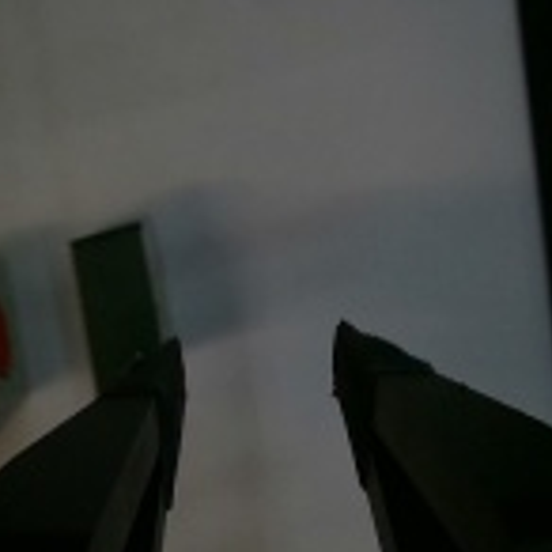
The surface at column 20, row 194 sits 18.8 cm from the camera.
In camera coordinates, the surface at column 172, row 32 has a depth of 19.2 cm.
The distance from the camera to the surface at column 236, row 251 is 20.1 cm.
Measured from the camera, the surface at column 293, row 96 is 19.9 cm away.
